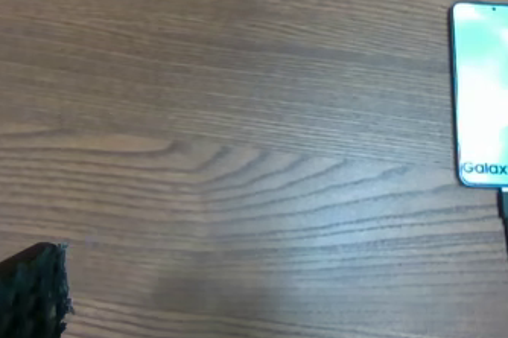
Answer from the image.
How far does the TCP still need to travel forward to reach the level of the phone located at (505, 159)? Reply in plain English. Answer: The gripper's remaining advance to be level with the phone located at (505, 159) is 255mm.
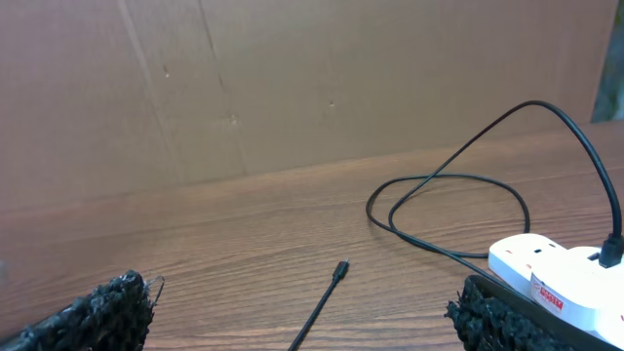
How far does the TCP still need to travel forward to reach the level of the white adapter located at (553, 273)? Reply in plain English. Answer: The gripper's remaining advance to be level with the white adapter located at (553, 273) is 121mm.
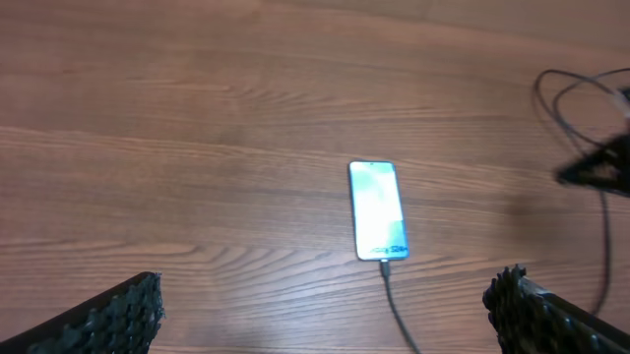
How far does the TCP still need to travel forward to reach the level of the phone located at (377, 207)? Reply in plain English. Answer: The gripper's remaining advance to be level with the phone located at (377, 207) is 345mm.
